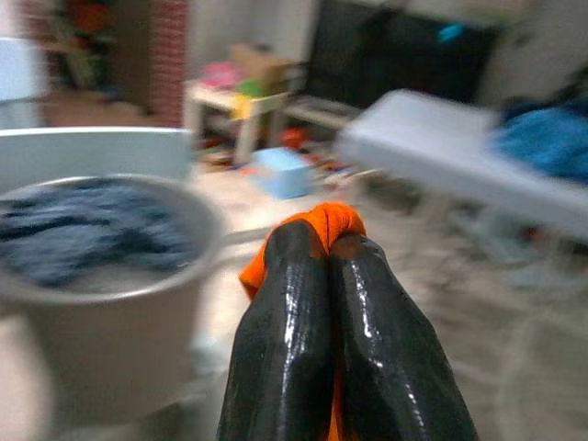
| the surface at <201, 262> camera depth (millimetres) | 494 |
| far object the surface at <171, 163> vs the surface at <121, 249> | surface at <171, 163> |
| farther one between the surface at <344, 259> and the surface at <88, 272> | surface at <88, 272> |
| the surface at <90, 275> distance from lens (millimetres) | 454 |
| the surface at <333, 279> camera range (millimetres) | 77 |
